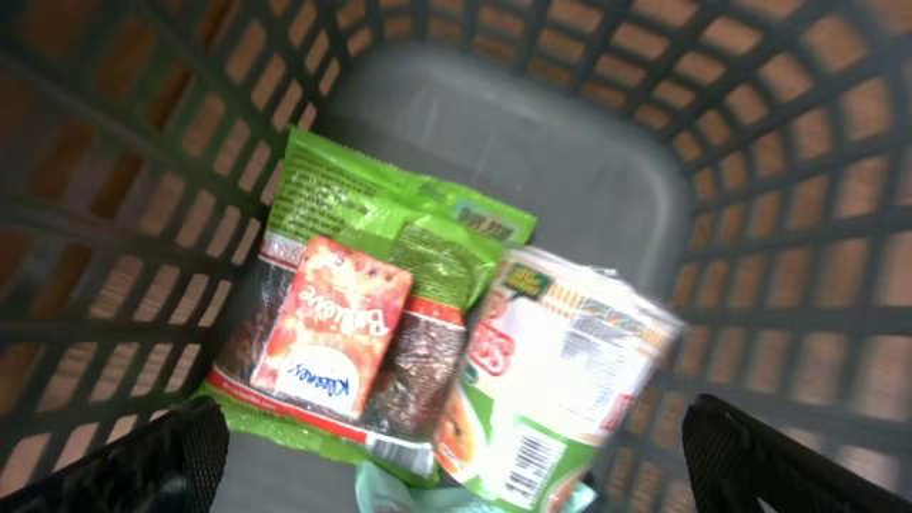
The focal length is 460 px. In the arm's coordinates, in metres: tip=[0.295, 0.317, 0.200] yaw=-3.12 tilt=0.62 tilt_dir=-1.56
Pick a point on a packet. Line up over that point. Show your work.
Packet: pixel (413, 220)
Spot straight below the gripper: (452, 369)
Offset right in the image ~ -0.022 m
Offset up in the image ~ 0.079 m
Image right, in the arm's axes = (cos(yaw), sin(yaw)) = (cos(-3.12), sin(-3.12)) = (-1.000, -0.022)
Image up, in the arm's axes = (-sin(yaw), cos(yaw)) = (0.022, -1.000)
Move = offset right * image right + offset up * image up = -0.022 * (-1.000, -0.022) + 0.079 * (0.022, -1.000) = (0.024, -0.079) m
Target = tip + move = (0.295, 0.317) + (0.024, -0.079) = (0.319, 0.238) m
Length of the move = sqrt(0.024**2 + (-0.079)**2) = 0.083 m
Lined up before moving (within 0.02 m)? 0.083 >= 0.02, so no
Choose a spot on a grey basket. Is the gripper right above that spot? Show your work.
Grey basket: pixel (720, 101)
Spot straight below the gripper: (452, 369)
Offset right in the image ~ 0.136 m
Offset up in the image ~ 0.136 m
Image right, in the arm's axes = (cos(yaw), sin(yaw)) = (cos(-3.12), sin(-3.12)) = (-1.000, -0.022)
Image up, in the arm's axes = (-sin(yaw), cos(yaw)) = (0.022, -1.000)
Move = offset right * image right + offset up * image up = 0.136 * (-1.000, -0.022) + 0.136 * (0.022, -1.000) = (-0.133, -0.139) m
Target = tip + move = (0.295, 0.317) + (-0.133, -0.139) = (0.162, 0.178) m
Length of the move = sqrt((-0.133)**2 + (-0.139)**2) = 0.192 m
Lined up (within 0.02 m)? 0.192 >= 0.02, so no
